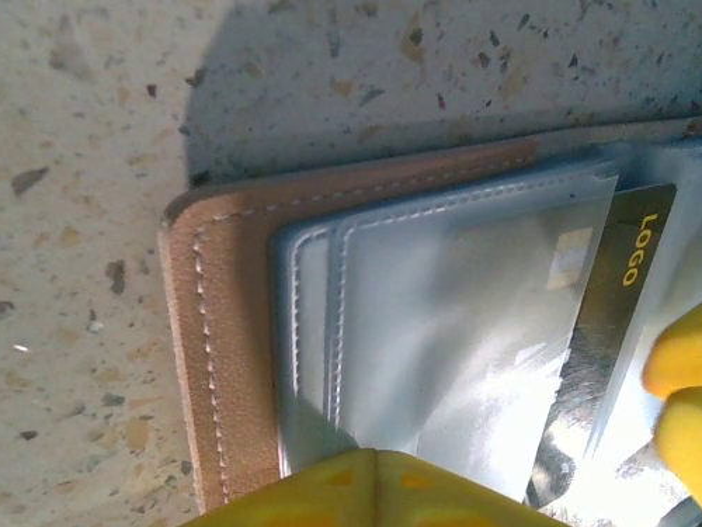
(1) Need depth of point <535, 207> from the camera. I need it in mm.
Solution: About 84 millimetres
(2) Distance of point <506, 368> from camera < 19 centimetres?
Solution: Yes
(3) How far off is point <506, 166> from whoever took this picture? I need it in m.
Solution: About 0.083 metres
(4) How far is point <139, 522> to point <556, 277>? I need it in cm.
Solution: About 7.9 centimetres
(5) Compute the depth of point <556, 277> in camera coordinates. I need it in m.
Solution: About 0.094 metres
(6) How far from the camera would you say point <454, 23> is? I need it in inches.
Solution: About 2.9 inches
